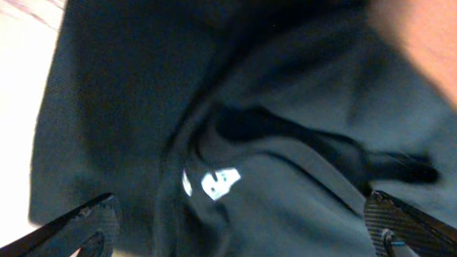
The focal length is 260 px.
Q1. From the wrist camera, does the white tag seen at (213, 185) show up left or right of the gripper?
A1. Easy: left.

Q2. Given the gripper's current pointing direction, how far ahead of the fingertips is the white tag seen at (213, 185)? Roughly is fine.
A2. 4 cm forward.

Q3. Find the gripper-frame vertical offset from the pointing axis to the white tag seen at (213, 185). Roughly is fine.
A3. Move the gripper 3 cm down.

